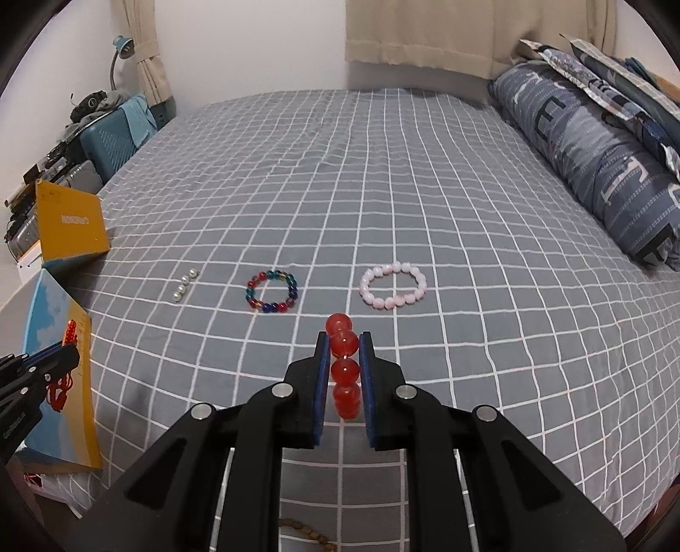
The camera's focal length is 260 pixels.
Does the point at (177, 322) sit beyond the 20 inches mark from the camera? Return JSON.
Answer: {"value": false}
Give the depth of the point at (269, 161) relative to the camera. Measure in inches. Round it. Return JSON.
Answer: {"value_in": 22}
Which lies at a shorter distance from the camera: the point at (343, 149) or the point at (519, 260)? Return JSON.
Answer: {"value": "point at (519, 260)"}
Which is nearer to us in this shot, the point at (497, 287) or the point at (243, 77)? Return JSON.
Answer: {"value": "point at (497, 287)"}
Under 6 inches from the camera, the point at (235, 256)? Return JSON.
Answer: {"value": false}
